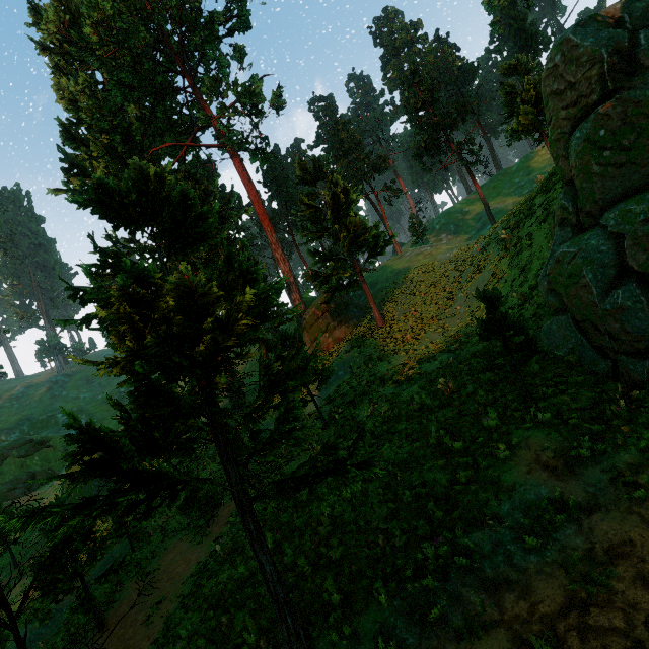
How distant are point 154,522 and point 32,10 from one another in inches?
2341

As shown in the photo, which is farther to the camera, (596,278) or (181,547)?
(181,547)

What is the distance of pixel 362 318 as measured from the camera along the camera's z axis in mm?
35844

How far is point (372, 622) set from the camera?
655cm

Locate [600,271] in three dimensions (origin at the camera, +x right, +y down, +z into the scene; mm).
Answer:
(8183, -1577, 9609)

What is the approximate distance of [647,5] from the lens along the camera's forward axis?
10602 mm

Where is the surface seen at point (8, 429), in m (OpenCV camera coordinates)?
(-56.70, 18.84, 58.25)

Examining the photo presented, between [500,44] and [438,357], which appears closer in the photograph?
[438,357]

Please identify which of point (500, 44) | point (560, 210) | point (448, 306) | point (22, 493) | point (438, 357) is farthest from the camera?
point (500, 44)

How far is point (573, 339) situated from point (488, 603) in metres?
8.83

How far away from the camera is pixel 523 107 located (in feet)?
71.5

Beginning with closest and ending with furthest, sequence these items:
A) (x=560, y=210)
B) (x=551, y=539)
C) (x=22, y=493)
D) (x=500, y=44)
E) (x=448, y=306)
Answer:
(x=551, y=539) < (x=560, y=210) < (x=448, y=306) < (x=22, y=493) < (x=500, y=44)

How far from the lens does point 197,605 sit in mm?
11812

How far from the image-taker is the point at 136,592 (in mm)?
15961

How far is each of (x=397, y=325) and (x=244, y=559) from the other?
19064 millimetres

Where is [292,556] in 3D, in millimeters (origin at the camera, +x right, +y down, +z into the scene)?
(-965, 7001, 9805)

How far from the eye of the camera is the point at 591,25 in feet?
34.9

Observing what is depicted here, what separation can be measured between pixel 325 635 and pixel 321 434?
11328mm

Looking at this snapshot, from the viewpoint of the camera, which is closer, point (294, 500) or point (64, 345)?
point (294, 500)

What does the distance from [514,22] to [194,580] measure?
9120 cm

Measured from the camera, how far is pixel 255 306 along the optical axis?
24.3 feet

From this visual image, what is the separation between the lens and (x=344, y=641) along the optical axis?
637cm

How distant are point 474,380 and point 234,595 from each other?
36.0 ft
